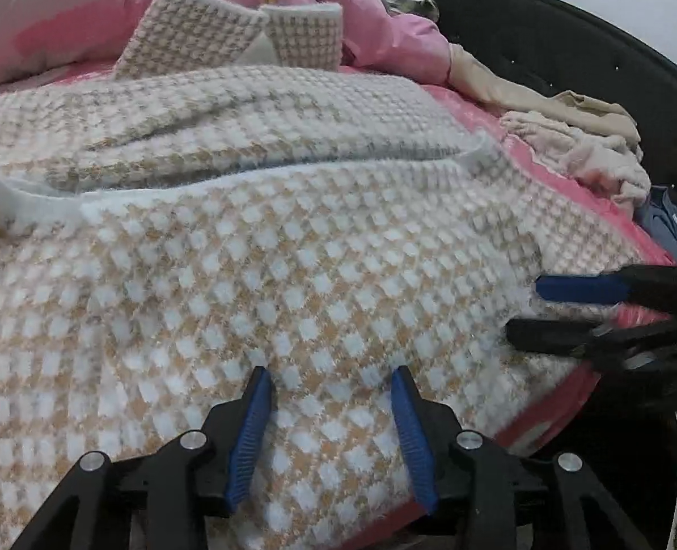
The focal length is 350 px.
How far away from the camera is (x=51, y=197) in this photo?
0.115 meters

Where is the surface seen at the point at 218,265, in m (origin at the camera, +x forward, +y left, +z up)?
(0.127, 0.045, 0.004)

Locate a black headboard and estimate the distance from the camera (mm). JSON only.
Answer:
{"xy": [555, 37], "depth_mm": 654}

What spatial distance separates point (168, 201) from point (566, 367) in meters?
0.227

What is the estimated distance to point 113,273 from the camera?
110 millimetres

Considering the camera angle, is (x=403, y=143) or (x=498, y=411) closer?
(x=498, y=411)

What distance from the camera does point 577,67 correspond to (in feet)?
2.062

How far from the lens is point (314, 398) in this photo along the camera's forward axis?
111 mm

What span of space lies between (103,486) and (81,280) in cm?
7.9

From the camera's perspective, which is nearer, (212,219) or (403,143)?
(212,219)

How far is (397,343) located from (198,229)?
0.296ft

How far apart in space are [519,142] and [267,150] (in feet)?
1.699

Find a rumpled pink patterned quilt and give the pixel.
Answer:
[45,3]

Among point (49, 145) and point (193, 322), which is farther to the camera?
point (49, 145)

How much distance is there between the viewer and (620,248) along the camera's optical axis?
0.222 m

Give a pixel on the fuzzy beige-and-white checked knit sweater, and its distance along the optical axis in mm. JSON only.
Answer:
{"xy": [226, 292], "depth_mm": 122}

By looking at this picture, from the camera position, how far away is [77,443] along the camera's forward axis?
7.6 centimetres

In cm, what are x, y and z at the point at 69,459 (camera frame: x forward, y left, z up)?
(7.2, 8.3, -5.6)

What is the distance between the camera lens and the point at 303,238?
14.2 centimetres

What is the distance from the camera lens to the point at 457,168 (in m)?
0.245
